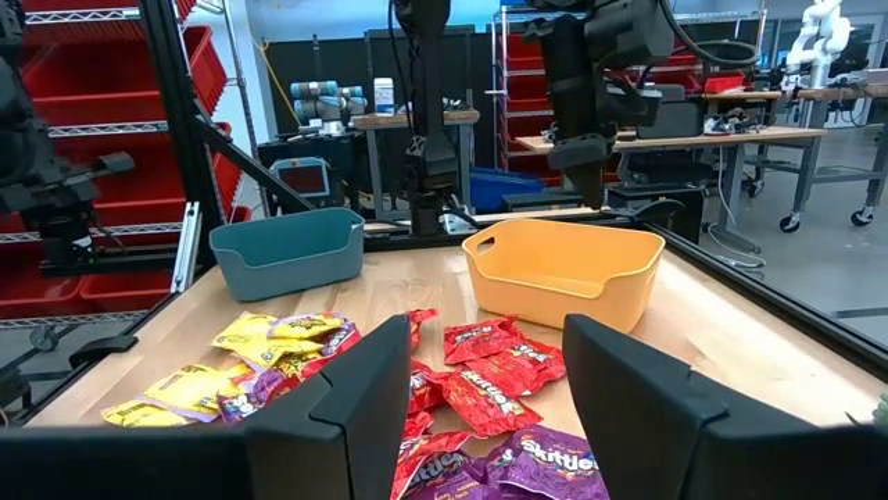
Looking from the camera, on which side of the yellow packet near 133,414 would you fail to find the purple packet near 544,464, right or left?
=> Left.
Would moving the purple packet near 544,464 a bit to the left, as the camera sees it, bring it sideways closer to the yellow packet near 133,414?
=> Yes.
